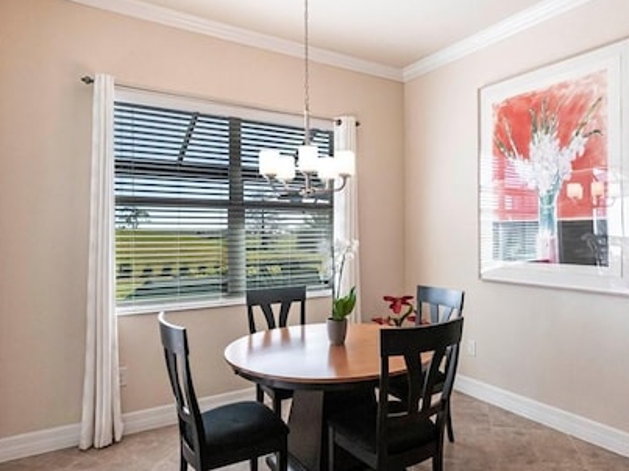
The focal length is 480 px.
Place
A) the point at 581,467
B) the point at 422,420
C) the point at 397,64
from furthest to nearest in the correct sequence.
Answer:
the point at 397,64 > the point at 581,467 > the point at 422,420

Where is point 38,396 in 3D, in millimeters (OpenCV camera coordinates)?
(-1647, 980, 3112)

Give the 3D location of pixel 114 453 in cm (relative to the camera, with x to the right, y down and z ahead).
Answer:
(-120, 133, 306)

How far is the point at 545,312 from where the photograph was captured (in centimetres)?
312

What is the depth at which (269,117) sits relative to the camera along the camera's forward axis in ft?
12.8

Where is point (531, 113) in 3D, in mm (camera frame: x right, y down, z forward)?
(1532, -865, 3196)

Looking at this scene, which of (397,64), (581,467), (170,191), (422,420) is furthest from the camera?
(397,64)

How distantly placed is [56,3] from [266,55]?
1363mm

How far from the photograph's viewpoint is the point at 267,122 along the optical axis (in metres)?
3.91

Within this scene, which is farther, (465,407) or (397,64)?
(397,64)

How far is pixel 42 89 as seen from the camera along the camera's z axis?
3.14 meters

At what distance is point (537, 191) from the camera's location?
3150mm

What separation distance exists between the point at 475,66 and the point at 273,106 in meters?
1.64

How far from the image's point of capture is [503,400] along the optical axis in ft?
11.3

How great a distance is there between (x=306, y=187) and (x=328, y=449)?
1394 mm

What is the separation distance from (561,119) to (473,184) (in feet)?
2.91

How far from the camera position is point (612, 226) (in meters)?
2.67

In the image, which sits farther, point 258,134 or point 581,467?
point 258,134

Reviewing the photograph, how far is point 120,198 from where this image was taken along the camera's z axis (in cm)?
340

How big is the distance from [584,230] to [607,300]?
1.50 feet

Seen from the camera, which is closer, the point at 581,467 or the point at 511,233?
the point at 581,467

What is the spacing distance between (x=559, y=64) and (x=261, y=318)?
9.23 ft

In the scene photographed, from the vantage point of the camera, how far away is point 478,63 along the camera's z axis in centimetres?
367
